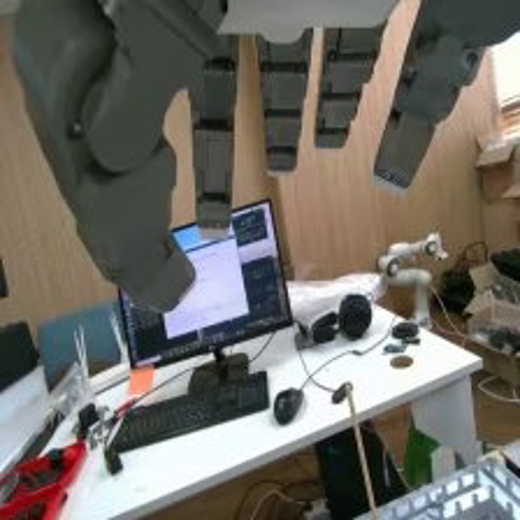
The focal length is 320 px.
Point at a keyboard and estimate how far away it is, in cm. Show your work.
Location: (142, 425)
Edges: (116, 434), (267, 390)
Size in the image = √((267 - 116)² + (434 - 390)²) = 157 px
Real size ≈ 44.1 cm
Distance from the camera = focal length · real size / size in the image = 320 · 44.1 / 157 = 89.9 cm
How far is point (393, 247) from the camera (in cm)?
263.3
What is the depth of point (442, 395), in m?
0.781
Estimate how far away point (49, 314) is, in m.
2.559
